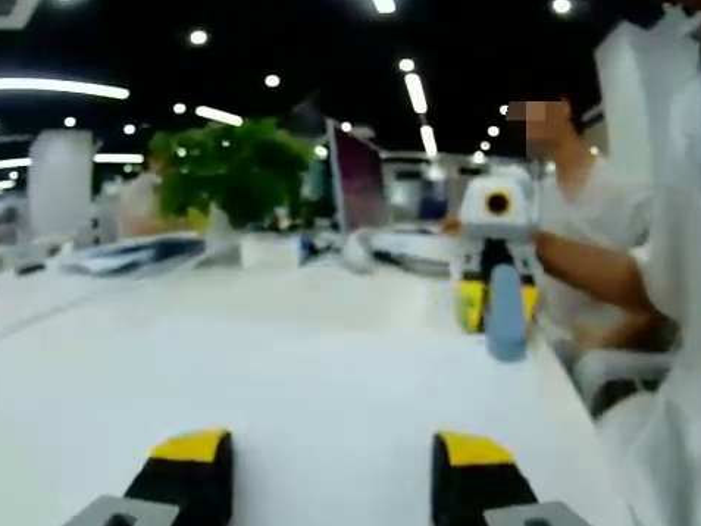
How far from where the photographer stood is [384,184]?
0.88m

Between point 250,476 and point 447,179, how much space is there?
577.0 cm

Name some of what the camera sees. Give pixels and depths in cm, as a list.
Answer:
- white table (94, 369): 15.5 cm

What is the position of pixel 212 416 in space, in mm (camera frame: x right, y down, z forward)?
(-69, 76, 133)

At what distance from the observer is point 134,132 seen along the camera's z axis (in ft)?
14.28

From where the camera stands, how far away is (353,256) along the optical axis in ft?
1.52

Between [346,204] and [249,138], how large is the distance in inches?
8.68

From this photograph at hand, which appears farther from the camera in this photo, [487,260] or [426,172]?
[426,172]

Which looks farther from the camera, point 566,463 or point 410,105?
point 410,105

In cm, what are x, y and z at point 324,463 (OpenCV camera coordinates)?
(-1.1, 8.1, 10.9)

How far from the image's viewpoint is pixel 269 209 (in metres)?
0.48

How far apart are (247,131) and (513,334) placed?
0.50 m

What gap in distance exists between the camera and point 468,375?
0.18 m

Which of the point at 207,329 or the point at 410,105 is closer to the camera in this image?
the point at 207,329

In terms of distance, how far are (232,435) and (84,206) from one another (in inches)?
213.44

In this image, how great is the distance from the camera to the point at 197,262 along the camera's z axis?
20.70 inches

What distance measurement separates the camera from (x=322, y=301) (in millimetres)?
323

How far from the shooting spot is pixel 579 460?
3.65 inches
